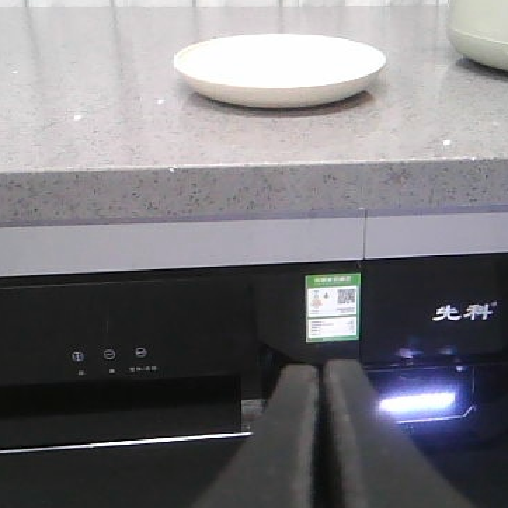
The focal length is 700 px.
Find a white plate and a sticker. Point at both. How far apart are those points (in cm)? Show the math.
White plate: pixel (264, 69), depth ≈ 68.9 cm
Sticker: pixel (331, 293), depth ≈ 55.5 cm
Offset in the image plane ≈ 22.0 cm
Depth offset = 68.9 - 55.5 = 13.4 cm
Total distance = √(offset in the image plane² + depth offset²) = √(22.0² + 13.4²) = 25.8 cm
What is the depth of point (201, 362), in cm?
57.0
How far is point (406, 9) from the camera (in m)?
1.035
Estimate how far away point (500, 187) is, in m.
0.512
